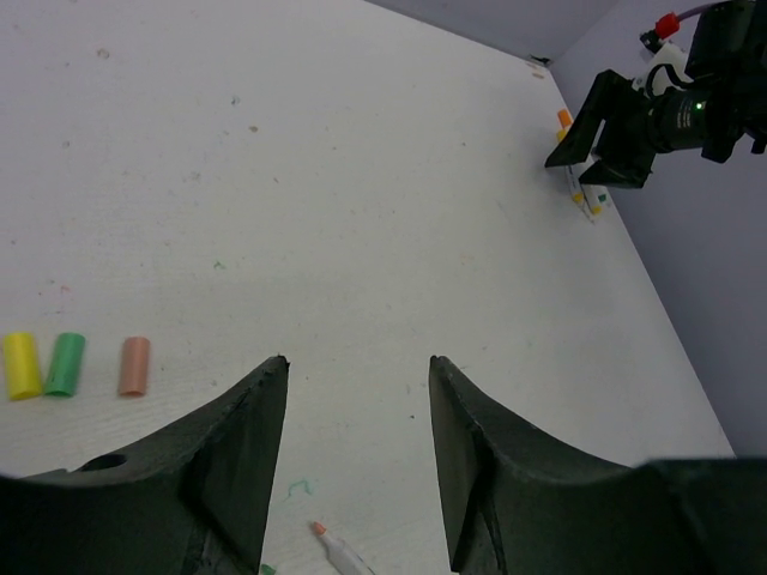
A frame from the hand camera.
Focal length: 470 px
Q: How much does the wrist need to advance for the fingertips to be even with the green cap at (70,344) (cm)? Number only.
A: 5.5
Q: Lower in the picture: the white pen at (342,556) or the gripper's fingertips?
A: The white pen at (342,556)
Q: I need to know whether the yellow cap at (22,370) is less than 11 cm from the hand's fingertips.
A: No
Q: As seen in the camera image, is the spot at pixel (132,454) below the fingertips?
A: Yes
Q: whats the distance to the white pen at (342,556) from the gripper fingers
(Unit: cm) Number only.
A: 18.0
